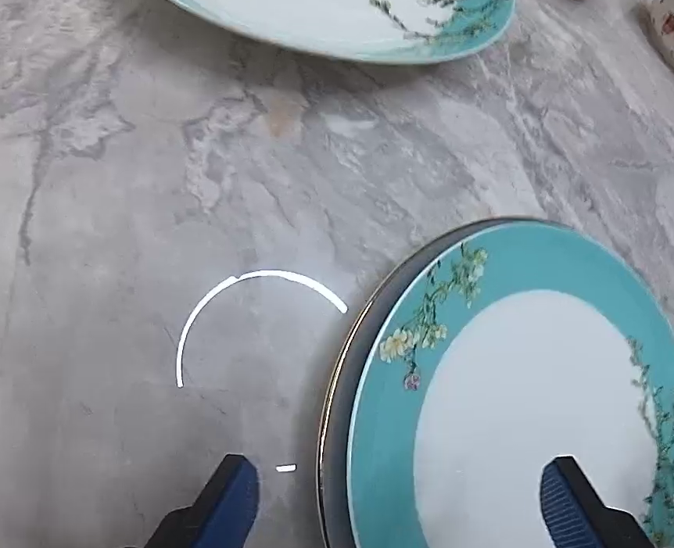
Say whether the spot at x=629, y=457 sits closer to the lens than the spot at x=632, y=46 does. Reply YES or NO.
YES

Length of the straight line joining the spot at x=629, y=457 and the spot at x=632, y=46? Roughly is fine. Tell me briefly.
My estimate is 38cm.

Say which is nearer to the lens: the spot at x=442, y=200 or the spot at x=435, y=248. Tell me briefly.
the spot at x=435, y=248

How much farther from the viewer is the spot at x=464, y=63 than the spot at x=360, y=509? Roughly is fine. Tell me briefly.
Just about 12cm.

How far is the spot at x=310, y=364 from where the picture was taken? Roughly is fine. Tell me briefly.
18cm or so.

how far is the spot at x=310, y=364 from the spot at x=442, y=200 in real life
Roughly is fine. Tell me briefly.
It comes to 10cm.

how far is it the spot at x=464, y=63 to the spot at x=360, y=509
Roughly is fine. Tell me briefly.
Best guess: 24cm.

